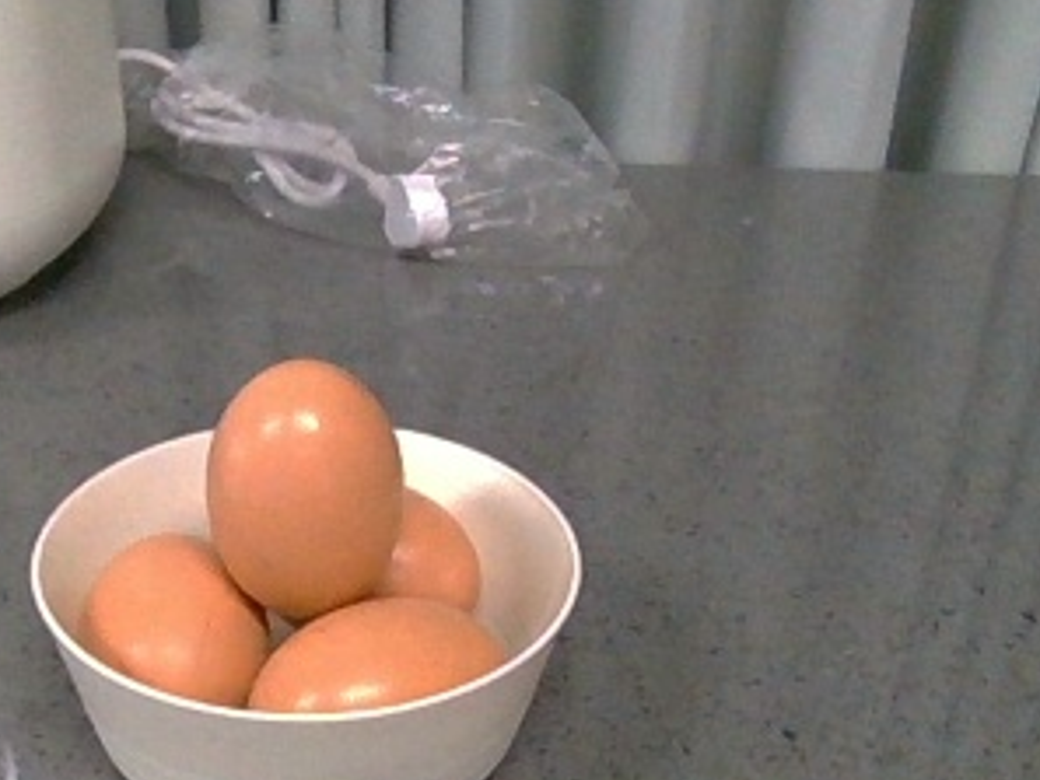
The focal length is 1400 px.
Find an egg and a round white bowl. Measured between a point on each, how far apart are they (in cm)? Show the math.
Egg: at (302, 470), depth ~ 28.2 cm
Round white bowl: at (285, 778), depth ~ 27.1 cm
Difference in the image plane ~ 6.0 cm
Depth difference = 28.2 - 27.1 = 1.1 cm
Distance = sqrt(difference in the image plane**2 + depth difference**2) = sqrt(6.0**2 + 1.1**2) = 6.1 cm
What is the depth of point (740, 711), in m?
0.33
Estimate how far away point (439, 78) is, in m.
0.71
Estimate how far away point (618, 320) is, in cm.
54.3
